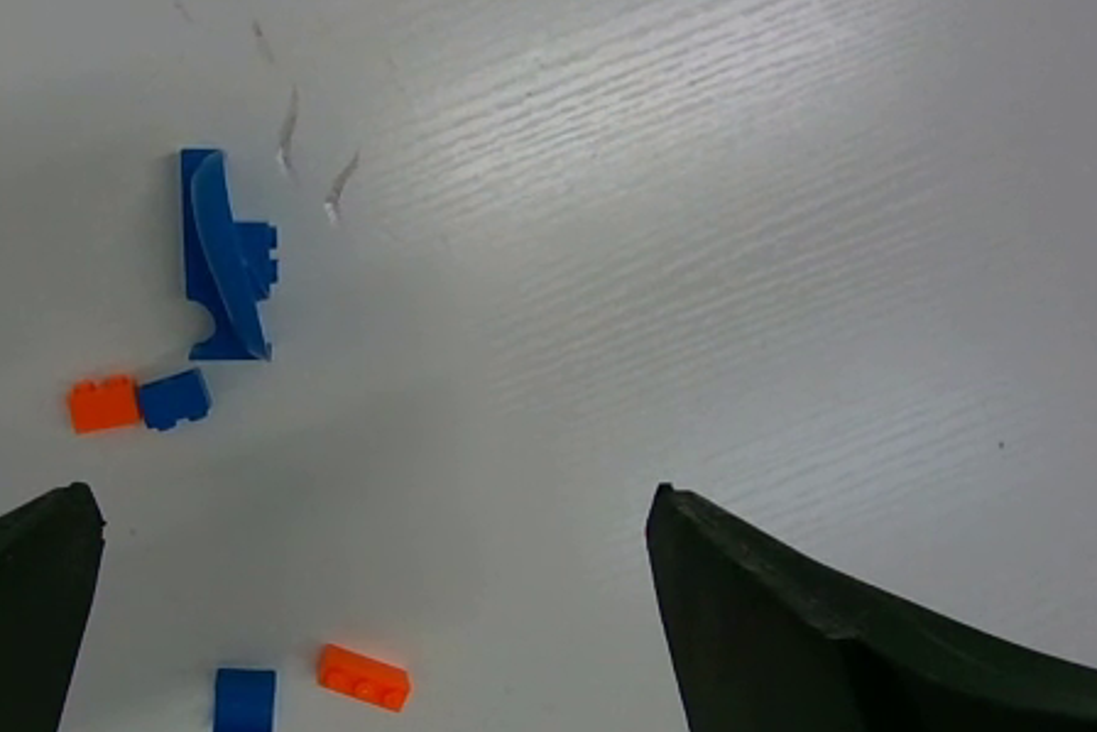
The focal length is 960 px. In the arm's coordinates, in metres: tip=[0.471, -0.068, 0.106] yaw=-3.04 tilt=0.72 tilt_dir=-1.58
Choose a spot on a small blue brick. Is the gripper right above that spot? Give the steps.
Small blue brick: at (243, 694)
Going straight down, the gripper lands at: (349, 406)
Offset right in the image ≈ -0.029 m
Offset up in the image ≈ -0.076 m
Image right, in the arm's axes = (cos(yaw), sin(yaw)) = (cos(-3.04), sin(-3.04)) = (-0.995, -0.101)
Image up, in the arm's axes = (-sin(yaw), cos(yaw)) = (0.101, -0.995)
Move = offset right × image right + offset up × image up = -0.029 × (-0.995, -0.101) + (-0.076) × (0.101, -0.995) = (0.021, 0.079) m
Goal = tip + move = (0.471, -0.068) + (0.021, 0.079) = (0.492, 0.011) m
Length of the move = √(0.021² + 0.079²) = 0.082 m
Lined up (within 0.02 m)? 0.082 ≥ 0.02, so no
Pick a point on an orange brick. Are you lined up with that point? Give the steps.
Orange brick: at (346, 672)
Going straight down, the gripper lands at: (349, 406)
Offset right in the image ≈ -0.002 m
Offset up in the image ≈ -0.070 m
Image right, in the arm's axes = (cos(yaw), sin(yaw)) = (cos(-3.04), sin(-3.04)) = (-0.995, -0.101)
Image up, in the arm's axes = (-sin(yaw), cos(yaw)) = (0.101, -0.995)
Move = offset right × image right + offset up × image up = -0.002 × (-0.995, -0.101) + (-0.070) × (0.101, -0.995) = (-0.005, 0.070) m
Goal = tip + move = (0.471, -0.068) + (-0.005, 0.070) = (0.466, 0.002) m
Length of the move = √((-0.005)² + 0.070²) = 0.070 m
Lined up (within 0.02 m)? 0.070 ≥ 0.02, so no
